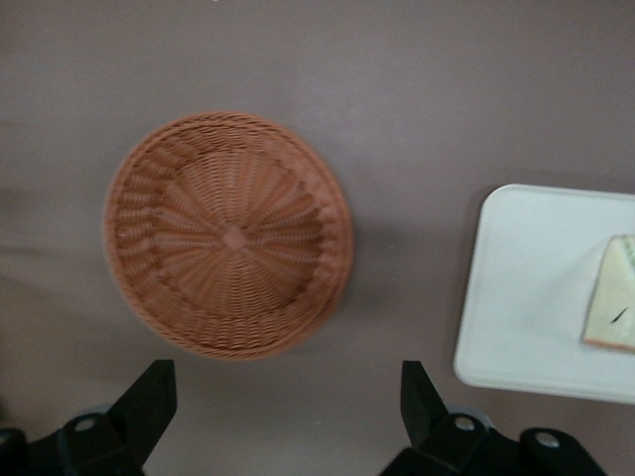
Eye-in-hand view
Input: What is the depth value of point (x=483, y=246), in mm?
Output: 475 millimetres
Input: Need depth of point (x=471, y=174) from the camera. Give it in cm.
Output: 46.2 centimetres
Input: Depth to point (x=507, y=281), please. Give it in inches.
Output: 19.0 inches
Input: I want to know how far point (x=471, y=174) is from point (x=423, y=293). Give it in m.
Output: 0.159 metres
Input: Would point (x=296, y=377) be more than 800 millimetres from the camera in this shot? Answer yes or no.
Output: no
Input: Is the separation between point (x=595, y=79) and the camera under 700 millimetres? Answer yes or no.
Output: yes
